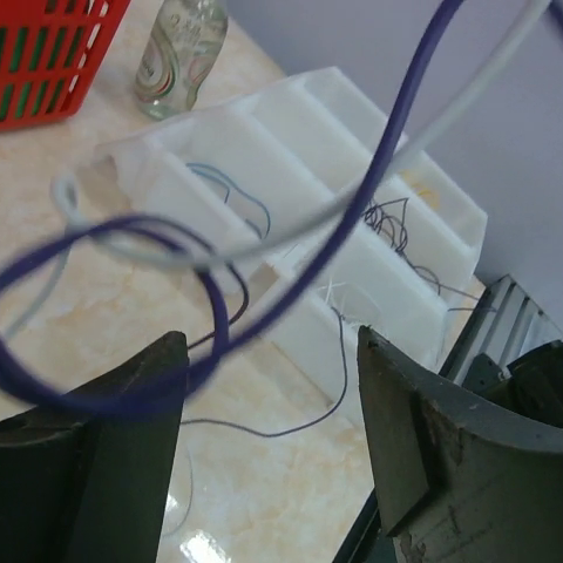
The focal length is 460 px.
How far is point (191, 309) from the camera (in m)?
0.385
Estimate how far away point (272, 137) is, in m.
0.440
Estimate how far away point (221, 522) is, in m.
0.305
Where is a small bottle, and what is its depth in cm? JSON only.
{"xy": [180, 46], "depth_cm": 42.2}
